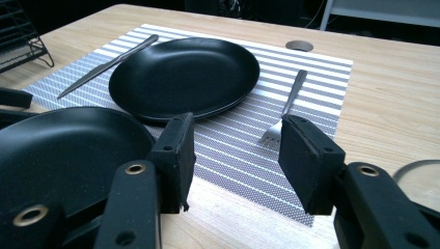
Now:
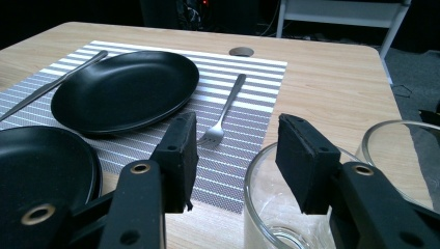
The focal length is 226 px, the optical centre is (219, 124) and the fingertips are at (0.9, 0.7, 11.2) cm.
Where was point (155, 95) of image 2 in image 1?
[211, 85]
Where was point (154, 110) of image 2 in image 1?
[210, 101]
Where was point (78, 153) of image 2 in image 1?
[139, 139]
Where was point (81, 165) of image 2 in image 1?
[142, 152]
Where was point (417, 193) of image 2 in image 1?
out of view
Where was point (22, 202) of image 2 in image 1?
[85, 184]
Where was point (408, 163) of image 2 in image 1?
out of view
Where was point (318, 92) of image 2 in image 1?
[392, 98]
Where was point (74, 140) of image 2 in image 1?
[134, 125]
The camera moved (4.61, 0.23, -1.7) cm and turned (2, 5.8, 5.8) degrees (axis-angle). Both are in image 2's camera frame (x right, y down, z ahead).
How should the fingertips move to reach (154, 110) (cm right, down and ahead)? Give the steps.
Match in image 1: (210, 101)
Lens distortion: small
Without the rotation = (210, 101) rotated by (-2, -5.8, -5.8) degrees = (185, 111)
Shift in x = 185 - 154 = 31 px
Pixels from centre = 185 - 219 = -34 px
Depth = (focal length * move right - pixels from centre * move ahead) / shift = (226 * 4.61 - (-34) * (-1.7)) / 31 = (1041.86 - 57.8) / 31 = 984.06 / 31 = 31.7 cm
Right of the camera = (x - centre x) * depth / focal length = (154 - 219) * 31.7 / 226 = -9.1 cm
Down from the camera = (y - centre y) * depth / focal length = (110 - 124) * 31.7 / 226 = -2.0 cm
From the fingertips = (right, down, depth) - fingertips = (-9.1, -2.0, 31.7) - (0.9, 0.7, 11.2) = (-10.0, -2.7, 20.5) cm
If I closed now, would that point be between the fingertips? no
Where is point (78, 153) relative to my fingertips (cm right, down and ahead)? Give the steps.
Match in image 1: (139, 139)
Lens distortion: small
Without the rotation = (139, 139) rotated by (-2, -5.8, -5.8) degrees = (114, 157)
Shift in x = 114 - 78 = 36 px
Pixels from centre = 114 - 219 = -105 px
Depth = (focal length * move right - pixels from centre * move ahead) / shift = (226 * 4.61 - (-105) * (-1.7)) / 36 = (1041.86 - 178.5) / 36 = 863.36 / 36 = 24.0 cm
Right of the camera = (x - centre x) * depth / focal length = (78 - 219) * 24.0 / 226 = -15.0 cm
Down from the camera = (y - centre y) * depth / focal length = (153 - 124) * 24.0 / 226 = 3.1 cm
From the fingertips = (right, down, depth) - fingertips = (-15.0, 3.1, 24.0) - (0.9, 0.7, 11.2) = (-15.9, 2.4, 12.8) cm
If I closed now, would that point be between the fingertips? no
